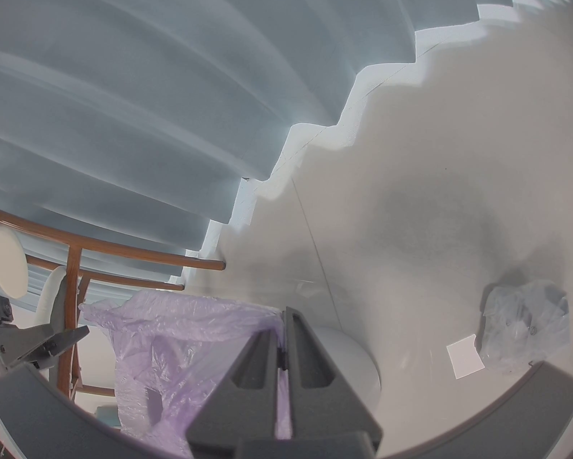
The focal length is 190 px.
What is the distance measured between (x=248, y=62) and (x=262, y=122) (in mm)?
139

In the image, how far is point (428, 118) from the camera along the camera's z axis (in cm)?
24.0

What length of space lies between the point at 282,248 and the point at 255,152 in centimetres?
22.8

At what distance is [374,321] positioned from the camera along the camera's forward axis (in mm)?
246

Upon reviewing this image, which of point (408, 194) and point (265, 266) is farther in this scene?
point (265, 266)

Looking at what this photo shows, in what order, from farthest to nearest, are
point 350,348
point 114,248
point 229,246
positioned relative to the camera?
point 229,246
point 114,248
point 350,348

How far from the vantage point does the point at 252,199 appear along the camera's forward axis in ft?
1.614

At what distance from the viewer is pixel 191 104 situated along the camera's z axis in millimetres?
285

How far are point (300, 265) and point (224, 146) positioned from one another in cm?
28.9

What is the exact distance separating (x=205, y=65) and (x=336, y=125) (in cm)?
29.3

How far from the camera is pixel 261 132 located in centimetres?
39.0

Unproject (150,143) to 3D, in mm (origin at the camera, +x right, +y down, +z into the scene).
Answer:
(-316, -195, 347)

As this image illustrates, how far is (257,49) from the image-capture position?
0.720 feet

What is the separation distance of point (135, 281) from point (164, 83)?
0.724 meters

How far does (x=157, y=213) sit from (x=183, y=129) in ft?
1.029

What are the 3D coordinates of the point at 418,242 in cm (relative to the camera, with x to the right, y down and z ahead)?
(18.5, 1.9, 23.1)

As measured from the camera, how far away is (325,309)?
305 millimetres

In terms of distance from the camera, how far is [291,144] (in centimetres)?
44.6

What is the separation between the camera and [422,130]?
246 mm

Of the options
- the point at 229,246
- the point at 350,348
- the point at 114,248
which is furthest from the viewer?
the point at 229,246

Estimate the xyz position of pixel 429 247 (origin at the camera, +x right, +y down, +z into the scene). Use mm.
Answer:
(196, 26, 218)

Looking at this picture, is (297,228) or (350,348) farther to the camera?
(297,228)
